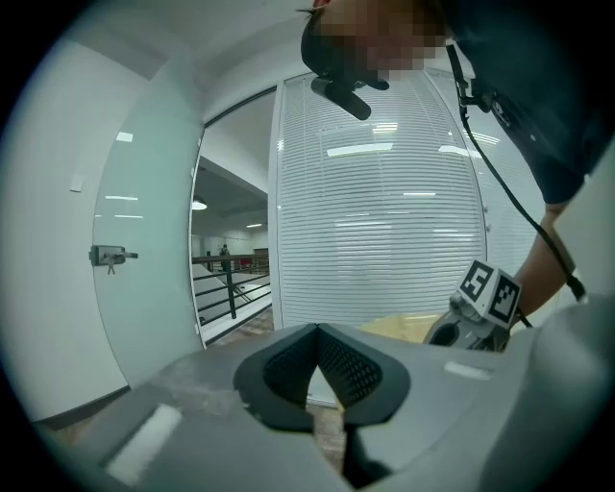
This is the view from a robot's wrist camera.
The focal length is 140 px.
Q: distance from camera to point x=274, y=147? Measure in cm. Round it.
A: ~74 cm
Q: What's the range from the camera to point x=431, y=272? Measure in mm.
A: ~563 mm
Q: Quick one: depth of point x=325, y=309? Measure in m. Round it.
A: ~0.71 m
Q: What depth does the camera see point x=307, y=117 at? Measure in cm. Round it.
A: ~69 cm
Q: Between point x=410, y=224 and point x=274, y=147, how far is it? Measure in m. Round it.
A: ~0.84 m
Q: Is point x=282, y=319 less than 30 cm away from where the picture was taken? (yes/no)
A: no
